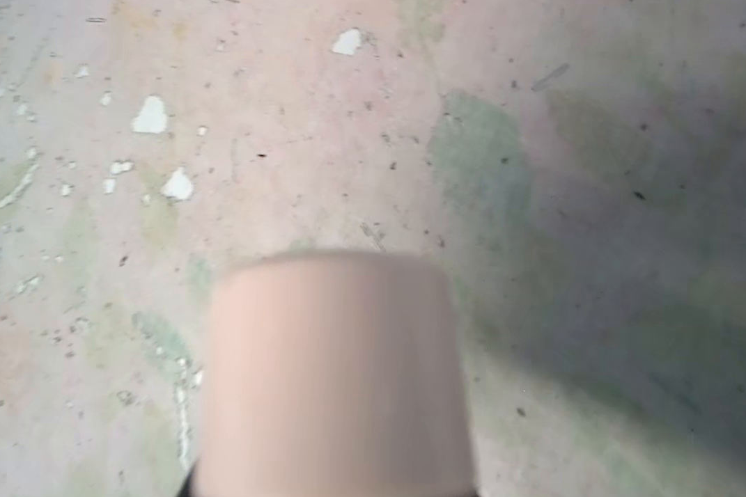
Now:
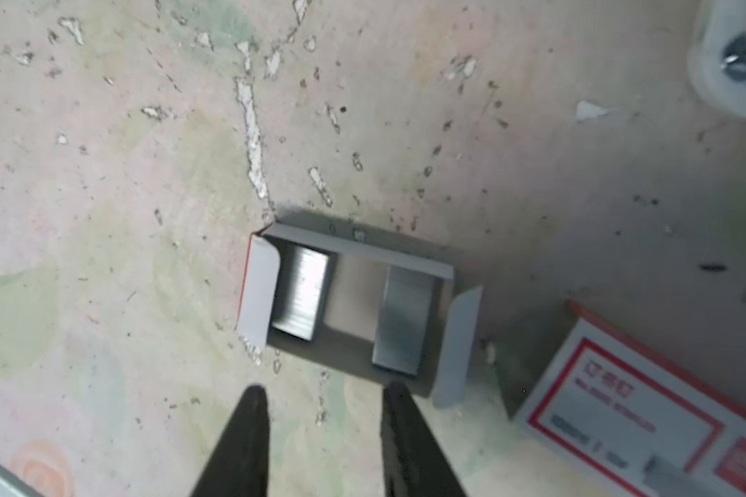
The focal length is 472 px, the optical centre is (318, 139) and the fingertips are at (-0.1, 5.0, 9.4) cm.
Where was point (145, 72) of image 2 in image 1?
[123, 366]
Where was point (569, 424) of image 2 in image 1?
out of view
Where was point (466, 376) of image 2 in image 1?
out of view
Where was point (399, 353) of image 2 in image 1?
out of view
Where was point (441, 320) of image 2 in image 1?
out of view
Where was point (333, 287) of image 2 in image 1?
out of view
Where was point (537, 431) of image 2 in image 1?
out of view
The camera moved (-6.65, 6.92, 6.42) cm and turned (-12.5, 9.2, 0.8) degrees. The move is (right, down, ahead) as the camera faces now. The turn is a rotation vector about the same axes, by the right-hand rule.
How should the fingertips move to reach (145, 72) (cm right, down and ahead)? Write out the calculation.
In image 1: (123, 366)
Lens distortion: small, but non-square pixels can throw off triangulation
Depth by eye: about 14.3 cm
Right of the camera = (x - centre x) * depth / focal length = (145 - 318) * 14.3 / 472 = -5.2 cm
Down from the camera = (y - centre y) * depth / focal length = (72 - 139) * 14.3 / 472 = -2.0 cm
Offset = (right, down, depth) - fingertips = (-5.2, -2.0, 14.3) - (-0.1, 5.0, 9.4) = (-5.1, -7.0, 4.9) cm
Between the fingers? no
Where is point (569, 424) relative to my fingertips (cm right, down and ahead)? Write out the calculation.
In image 1: out of view, so can't triangulate
Depth by eye: about 10.7 cm
Right of the camera: about 5.7 cm
Down from the camera: about 6.0 cm
Offset = (right, down, depth) - fingertips = (5.7, 6.0, 10.7) - (-0.1, 5.0, 9.4) = (5.8, 1.0, 1.3) cm
Between the fingers? no
